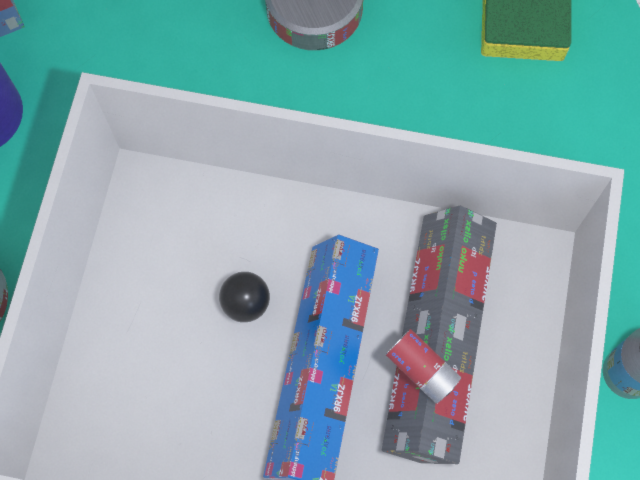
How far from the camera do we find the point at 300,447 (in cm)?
73.9

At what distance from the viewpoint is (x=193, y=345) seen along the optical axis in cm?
81.9

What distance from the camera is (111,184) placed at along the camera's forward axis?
86.4cm

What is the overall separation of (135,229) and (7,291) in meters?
0.113

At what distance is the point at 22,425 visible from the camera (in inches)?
29.85

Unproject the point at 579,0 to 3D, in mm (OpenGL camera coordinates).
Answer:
(230, 212, -921)

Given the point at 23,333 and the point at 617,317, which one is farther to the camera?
the point at 617,317

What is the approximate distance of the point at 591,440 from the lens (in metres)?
0.677

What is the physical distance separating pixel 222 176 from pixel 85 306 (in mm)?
154

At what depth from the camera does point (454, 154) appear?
2.471ft

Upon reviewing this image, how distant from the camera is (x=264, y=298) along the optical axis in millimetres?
800

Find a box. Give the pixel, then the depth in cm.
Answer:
(445, 330), 76.6 cm

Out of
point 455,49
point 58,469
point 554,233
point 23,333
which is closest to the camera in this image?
point 23,333

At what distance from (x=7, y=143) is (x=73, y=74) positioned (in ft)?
0.272

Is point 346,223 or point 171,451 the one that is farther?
point 346,223

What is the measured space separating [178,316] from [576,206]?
0.323 m

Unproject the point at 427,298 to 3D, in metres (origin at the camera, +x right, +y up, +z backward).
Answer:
(0.081, -0.044, -0.787)

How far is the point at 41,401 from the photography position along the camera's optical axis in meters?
0.792
